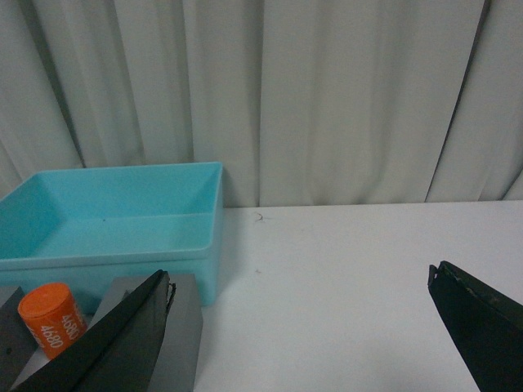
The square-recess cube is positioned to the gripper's left.
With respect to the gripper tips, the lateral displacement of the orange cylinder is 0.219 m left.
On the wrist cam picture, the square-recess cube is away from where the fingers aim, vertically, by 0.183 m down.
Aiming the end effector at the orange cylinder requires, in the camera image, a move down.
